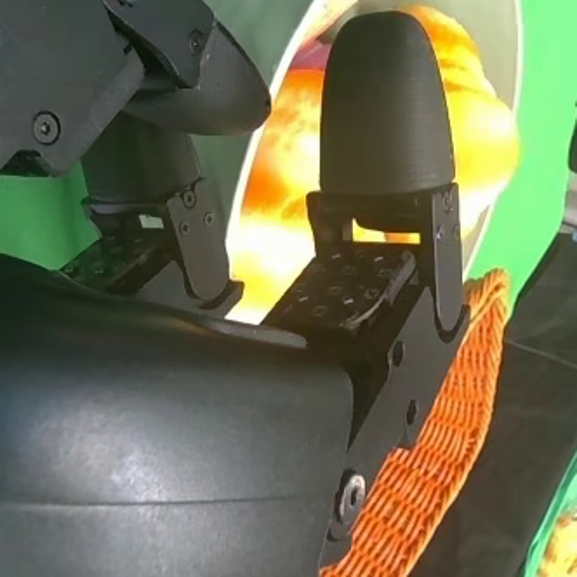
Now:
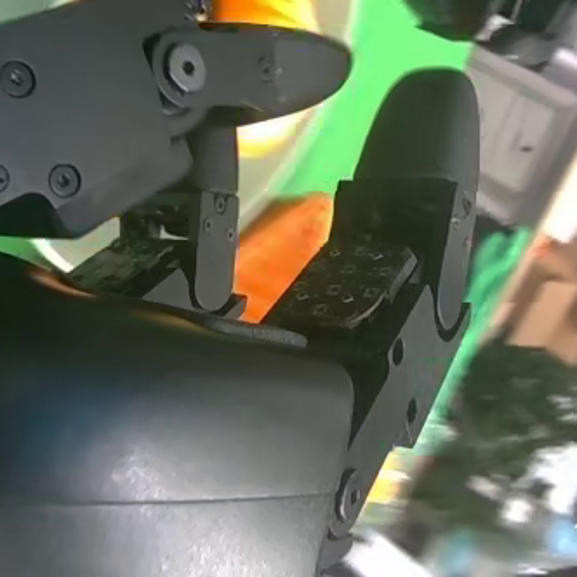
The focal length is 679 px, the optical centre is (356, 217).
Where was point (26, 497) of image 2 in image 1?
on the gripper
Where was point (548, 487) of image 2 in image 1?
out of view
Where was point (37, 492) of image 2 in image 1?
on the gripper
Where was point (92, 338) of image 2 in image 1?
on the gripper
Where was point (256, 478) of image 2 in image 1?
moved
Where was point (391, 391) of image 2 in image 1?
on the gripper
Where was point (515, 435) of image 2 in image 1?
out of view
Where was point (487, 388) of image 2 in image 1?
out of view
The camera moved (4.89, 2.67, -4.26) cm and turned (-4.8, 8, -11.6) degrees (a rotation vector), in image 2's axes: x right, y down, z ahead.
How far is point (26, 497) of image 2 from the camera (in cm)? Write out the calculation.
Same point in image 1: it moves with the camera, so can't triangulate
Depth by eye ~ 6.5 cm
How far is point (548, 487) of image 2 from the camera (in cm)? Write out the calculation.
Same point in image 1: out of view, so can't triangulate
Depth by eye ~ 498.4 cm
